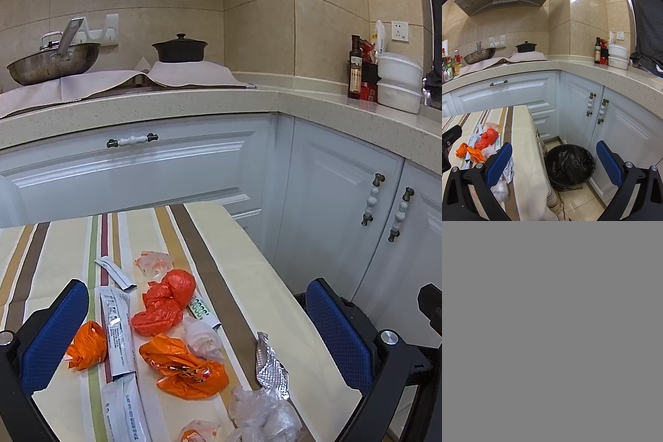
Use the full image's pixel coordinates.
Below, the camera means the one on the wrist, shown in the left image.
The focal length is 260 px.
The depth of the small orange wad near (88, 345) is 22 cm.
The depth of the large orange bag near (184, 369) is 21 cm.
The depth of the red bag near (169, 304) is 28 cm.
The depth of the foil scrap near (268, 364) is 24 cm.
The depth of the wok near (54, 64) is 52 cm.
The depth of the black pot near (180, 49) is 72 cm.
